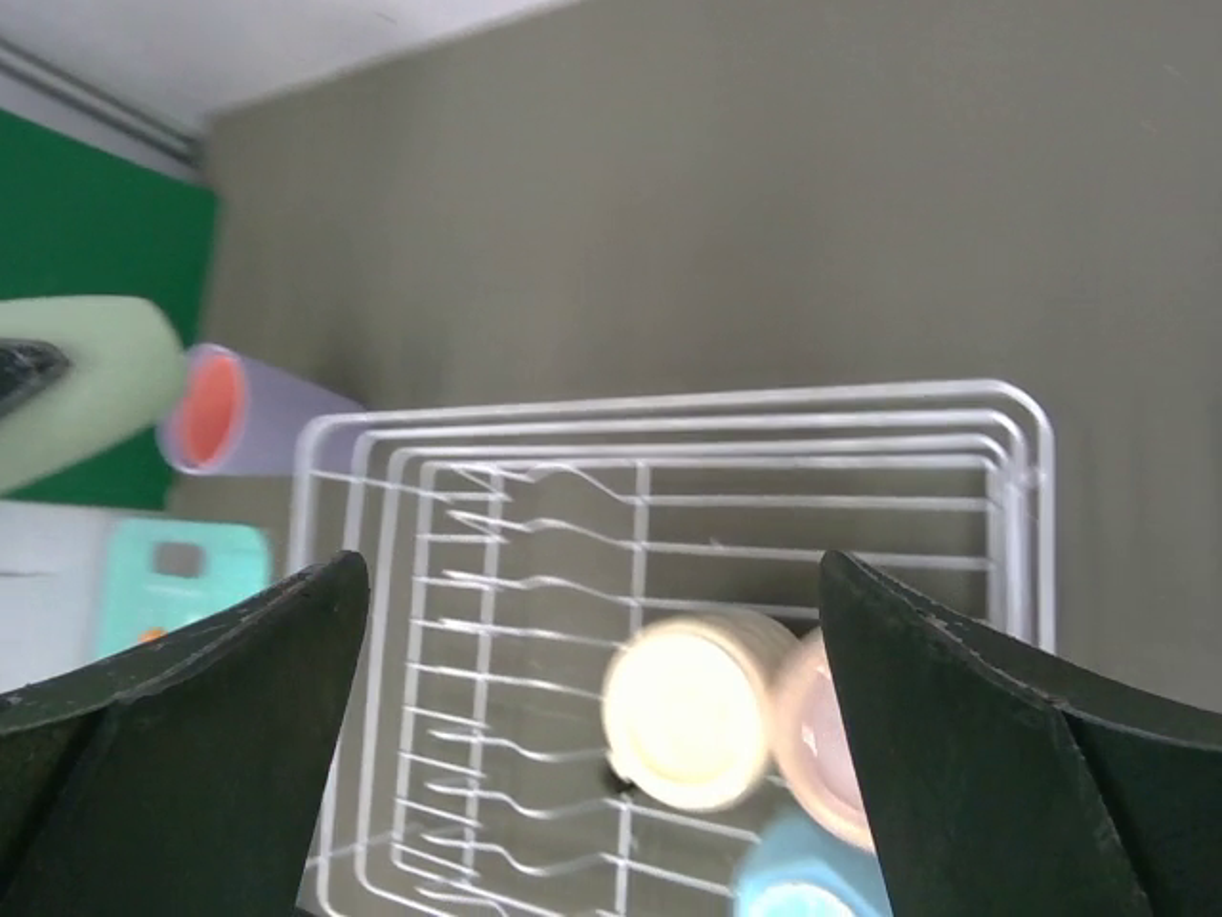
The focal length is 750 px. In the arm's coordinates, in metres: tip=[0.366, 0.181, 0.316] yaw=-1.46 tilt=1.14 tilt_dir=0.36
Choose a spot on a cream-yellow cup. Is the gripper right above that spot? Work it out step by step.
Cream-yellow cup: pixel (690, 682)
Spot straight below the gripper: (852, 603)
Error right in the image ≈ -0.054 m
Error up in the image ≈ -0.037 m
Image right, in the arm's axes = (cos(yaw), sin(yaw)) = (cos(-1.46), sin(-1.46)) = (0.111, -0.994)
Image up, in the arm's axes = (-sin(yaw), cos(yaw)) = (0.994, 0.111)
Move = error right × image right + error up × image up = -0.054 × (0.111, -0.994) + (-0.037) × (0.994, 0.111) = (-0.043, 0.050) m
Goal = tip + move = (0.366, 0.181) + (-0.043, 0.050) = (0.323, 0.231) m
Length of the move = √((-0.043)² + 0.050²) = 0.066 m
Lined up (within 0.02 m)? 0.066 ≥ 0.02, so no
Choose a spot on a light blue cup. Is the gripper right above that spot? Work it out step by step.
Light blue cup: pixel (799, 874)
Spot straight below the gripper: (852, 603)
Error right in the image ≈ -0.003 m
Error up in the image ≈ -0.103 m
Image right, in the arm's axes = (cos(yaw), sin(yaw)) = (cos(-1.46), sin(-1.46)) = (0.111, -0.994)
Image up, in the arm's axes = (-sin(yaw), cos(yaw)) = (0.994, 0.111)
Move = error right × image right + error up × image up = -0.003 × (0.111, -0.994) + (-0.103) × (0.994, 0.111) = (-0.103, -0.008) m
Goal = tip + move = (0.366, 0.181) + (-0.103, -0.008) = (0.263, 0.173) m
Length of the move = √((-0.103)² + (-0.008)²) = 0.103 m
Lined up (within 0.02 m)? 0.103 ≥ 0.02, so no
